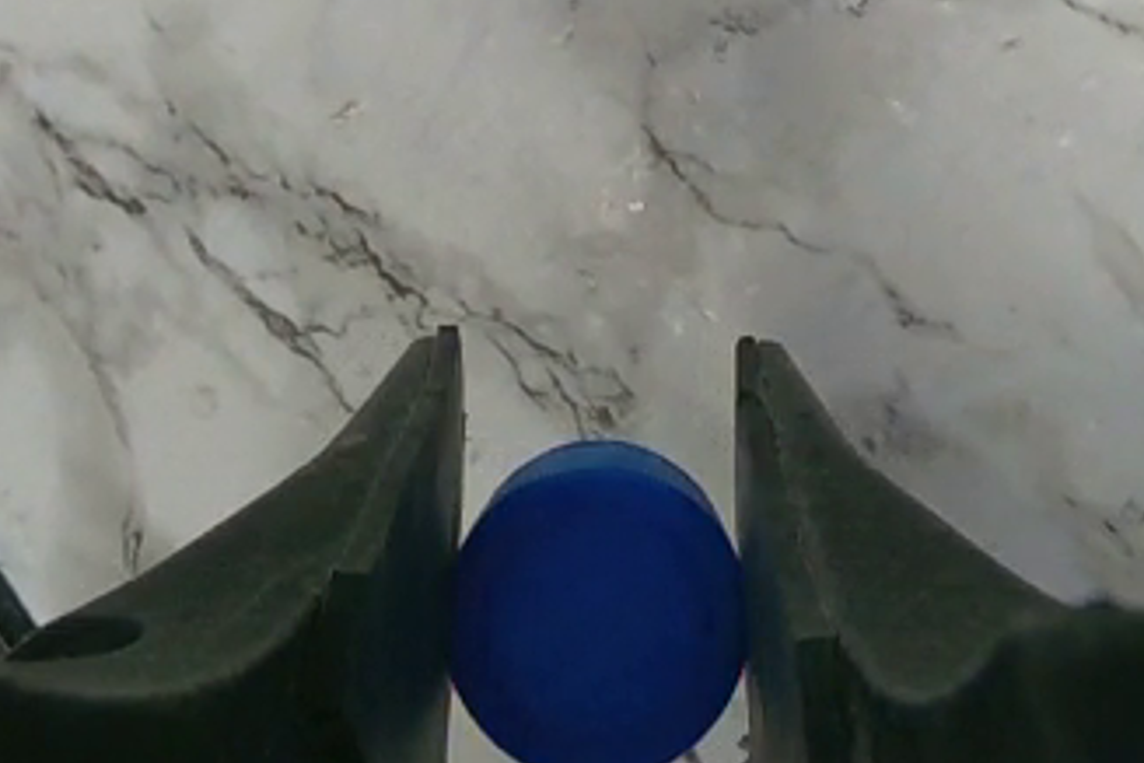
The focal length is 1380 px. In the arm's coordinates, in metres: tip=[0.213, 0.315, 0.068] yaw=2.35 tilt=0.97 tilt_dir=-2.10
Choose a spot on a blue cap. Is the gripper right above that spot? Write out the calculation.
Blue cap: pixel (596, 589)
Spot straight below the gripper: (765, 351)
Error right in the picture ~ 0.008 m, after correcting for the viewing angle (in raw pixels, the point is left of the landing spot)
Error up in the picture ~ -0.018 m
Picture right, in the arm's axes = (cos(yaw), sin(yaw)) = (cos(2.35), sin(2.35)) = (-0.703, 0.711)
Picture up, in the arm's axes = (-sin(yaw), cos(yaw)) = (-0.711, -0.703)
Move = error right * picture right + error up * picture up = 0.008 * (-0.703, 0.711) + (-0.018) * (-0.711, -0.703) = (0.007, 0.018) m
Goal = tip + move = (0.213, 0.315) + (0.007, 0.018) = (0.220, 0.333) m
Distance to move = sqrt(0.007**2 + 0.018**2) = 0.019 m
Lined up (within 0.02 m)? 0.019 < 0.02, so yes
